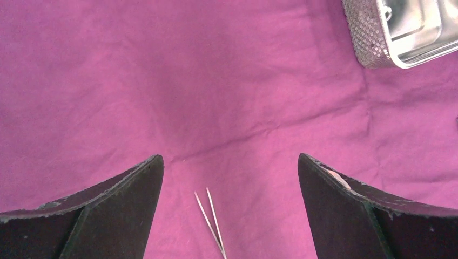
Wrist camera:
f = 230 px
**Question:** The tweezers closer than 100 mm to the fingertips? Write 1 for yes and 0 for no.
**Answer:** 0

